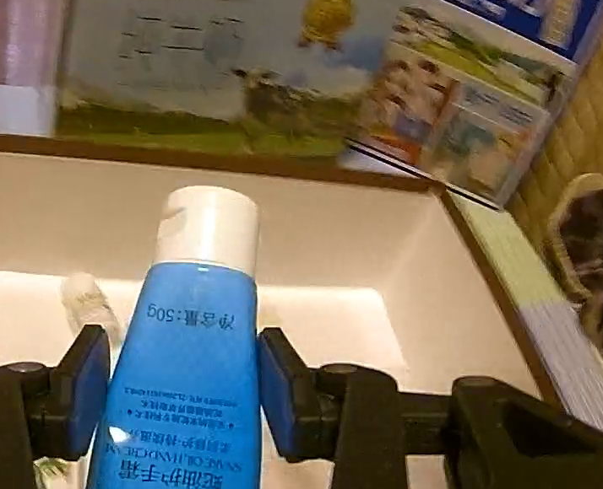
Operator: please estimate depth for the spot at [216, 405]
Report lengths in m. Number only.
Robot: 0.130
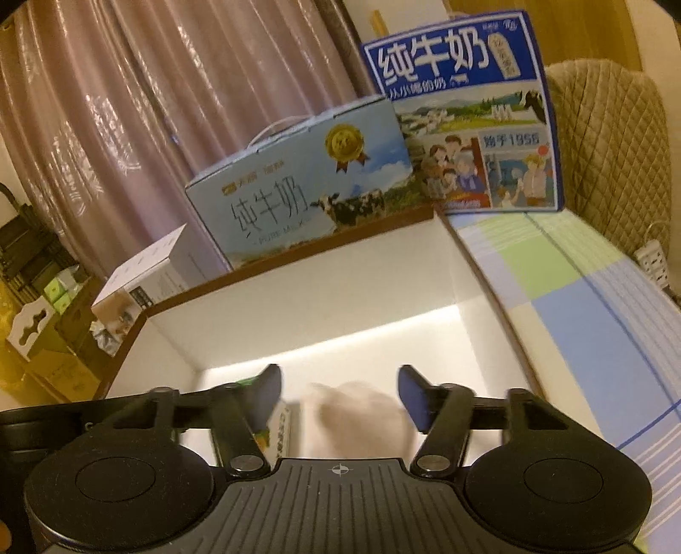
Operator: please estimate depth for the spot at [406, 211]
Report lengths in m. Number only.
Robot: 0.261
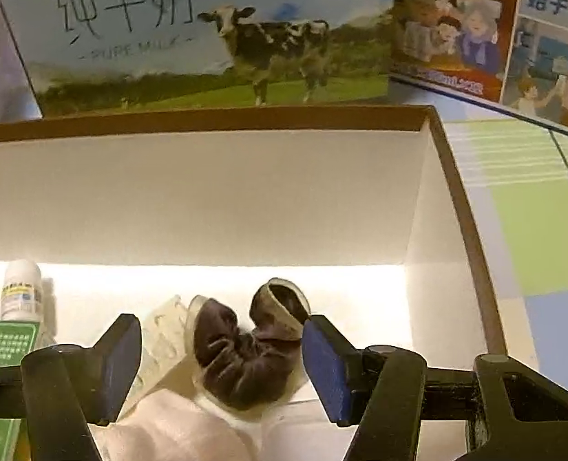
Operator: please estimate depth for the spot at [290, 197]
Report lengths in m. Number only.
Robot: 0.271
